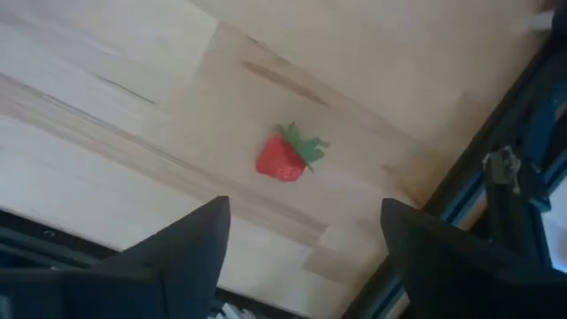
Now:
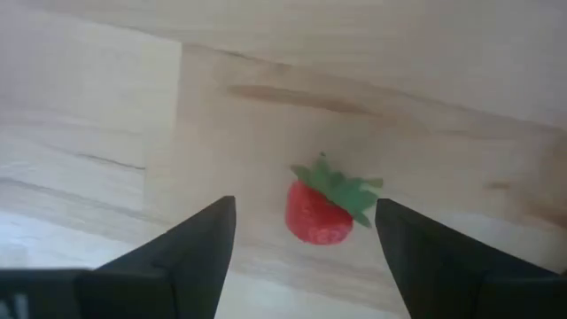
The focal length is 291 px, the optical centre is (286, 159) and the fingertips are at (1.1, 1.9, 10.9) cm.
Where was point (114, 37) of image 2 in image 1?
out of view
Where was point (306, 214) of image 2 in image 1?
[278, 157]
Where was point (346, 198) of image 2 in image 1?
[306, 152]
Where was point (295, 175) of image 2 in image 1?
[275, 131]
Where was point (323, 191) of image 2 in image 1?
[293, 144]
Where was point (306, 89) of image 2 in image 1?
[293, 78]
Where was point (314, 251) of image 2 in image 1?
[267, 189]
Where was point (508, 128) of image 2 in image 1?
[396, 134]
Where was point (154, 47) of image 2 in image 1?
[196, 16]
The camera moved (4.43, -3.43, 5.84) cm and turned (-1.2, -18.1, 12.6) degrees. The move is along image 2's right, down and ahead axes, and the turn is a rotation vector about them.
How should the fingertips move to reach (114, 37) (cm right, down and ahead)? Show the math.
Match in image 1: out of view, so can't triangulate
Depth by eye ≈ 13.4 cm
Right of the camera = (x - centre x) × depth / focal length = (114 - 286) × 13.4 / 291 = -7.9 cm
Down from the camera = (y - centre y) × depth / focal length = (37 - 159) × 13.4 / 291 = -5.6 cm
From the fingertips = (right, down, depth) - fingertips = (-7.9, -5.6, 13.4) - (1.1, 1.9, 10.9) = (-9.0, -7.5, 2.5) cm
Is that point where the fingertips would close? no
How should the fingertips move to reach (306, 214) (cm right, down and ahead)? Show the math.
Match in image 1: (278, 157)
Lens distortion: small
With the camera's turn undone = (278, 157) rotated by (1.2, 18.1, -12.6) degrees = (371, 142)
Parallax in y = 142 - 214 = -72 px
Pixels from centre = 142 - 159 = -17 px
Depth = (focal length × move down - pixels from centre × move ahead) / parallax = (291 × (-3.43) - (-17) × 5.84) / (-72) = (-998.13 - (-99.28)) / (-72) = -898.85 / (-72) = 12.5 cm
Right of the camera = (x - centre x) × depth / focal length = (306 - 286) × 12.5 / 291 = 0.9 cm
Down from the camera = (y - centre y) × depth / focal length = (214 - 159) × 12.5 / 291 = 2.4 cm
From the fingertips = (right, down, depth) - fingertips = (0.9, 2.4, 12.5) - (1.1, 1.9, 10.9) = (-0.2, 0.5, 1.6) cm
Is that point where the fingertips would close? maybe
